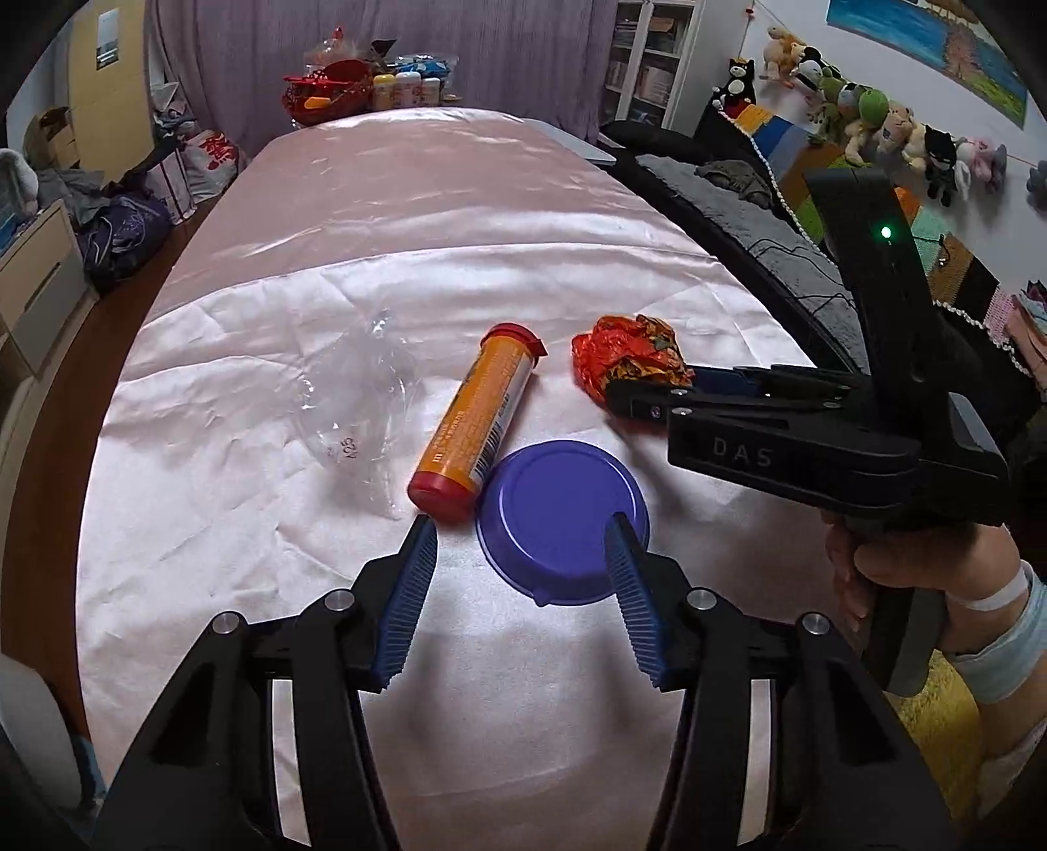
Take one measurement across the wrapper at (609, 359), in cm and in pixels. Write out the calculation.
Actual size ≈ 5.6 cm
Endpoints: (573, 369), (676, 343)
Apparent size = √((676 − 573)² + (369 − 343)²) = 106 px
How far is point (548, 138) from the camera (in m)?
0.57
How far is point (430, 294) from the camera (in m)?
0.25
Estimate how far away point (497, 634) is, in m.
0.14
